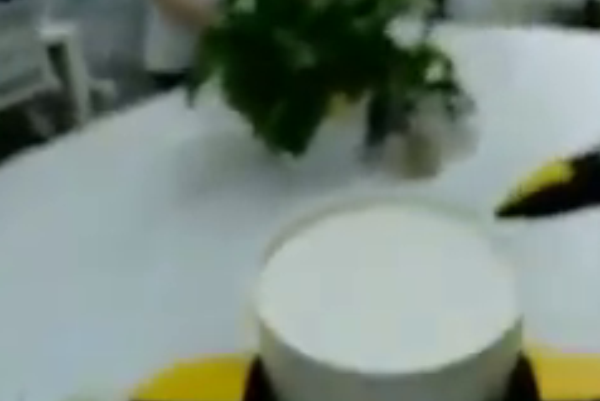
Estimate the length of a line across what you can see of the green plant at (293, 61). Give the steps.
Real span ≈ 39.0 cm
Endpoints: (198, 52), (457, 77)
Apparent span = sqrt((457 - 198)^2 + (77 - 52)^2) = 260 px
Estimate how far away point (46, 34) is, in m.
2.498
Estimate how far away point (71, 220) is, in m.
0.691
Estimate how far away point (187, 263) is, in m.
0.597
